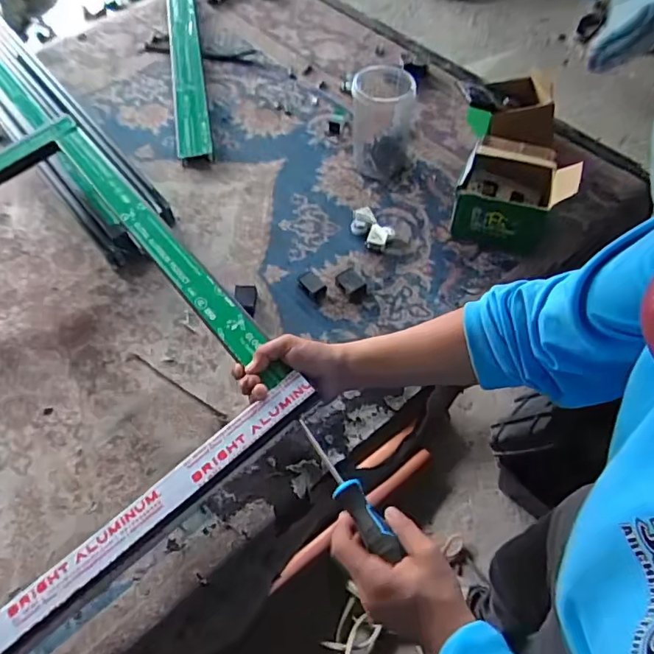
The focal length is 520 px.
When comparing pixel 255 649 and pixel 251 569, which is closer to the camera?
pixel 251 569

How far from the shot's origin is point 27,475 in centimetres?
69.4

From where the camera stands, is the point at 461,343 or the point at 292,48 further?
the point at 292,48

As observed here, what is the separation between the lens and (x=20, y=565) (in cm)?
64.9

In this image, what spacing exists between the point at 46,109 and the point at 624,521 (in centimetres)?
116.3

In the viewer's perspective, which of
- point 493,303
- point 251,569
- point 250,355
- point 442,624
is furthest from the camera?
point 251,569

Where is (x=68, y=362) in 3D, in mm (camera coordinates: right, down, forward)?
(-391, 54, 789)

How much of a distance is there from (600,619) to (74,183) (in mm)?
929

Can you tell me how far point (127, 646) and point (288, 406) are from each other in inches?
13.04

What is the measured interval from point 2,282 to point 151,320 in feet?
0.91

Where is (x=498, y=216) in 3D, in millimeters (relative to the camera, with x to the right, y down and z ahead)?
(279, -178, 845)

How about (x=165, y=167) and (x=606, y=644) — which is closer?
(x=606, y=644)

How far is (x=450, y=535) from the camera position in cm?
138.0

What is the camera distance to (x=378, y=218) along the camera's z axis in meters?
0.93

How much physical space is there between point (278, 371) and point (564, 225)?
0.63m

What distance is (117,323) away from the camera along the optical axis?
82.8 cm

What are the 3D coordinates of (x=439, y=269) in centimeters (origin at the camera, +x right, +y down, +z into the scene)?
(18.7, -9.5, 86.9)

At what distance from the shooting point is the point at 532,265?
871mm

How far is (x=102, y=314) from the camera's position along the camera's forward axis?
2.747 feet

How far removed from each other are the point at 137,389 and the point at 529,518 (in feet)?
3.67

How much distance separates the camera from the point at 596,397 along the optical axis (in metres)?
0.49

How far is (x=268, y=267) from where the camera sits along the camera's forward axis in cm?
87.7

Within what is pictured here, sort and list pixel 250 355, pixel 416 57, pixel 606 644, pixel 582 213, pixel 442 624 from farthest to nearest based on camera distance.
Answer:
pixel 416 57
pixel 582 213
pixel 250 355
pixel 442 624
pixel 606 644
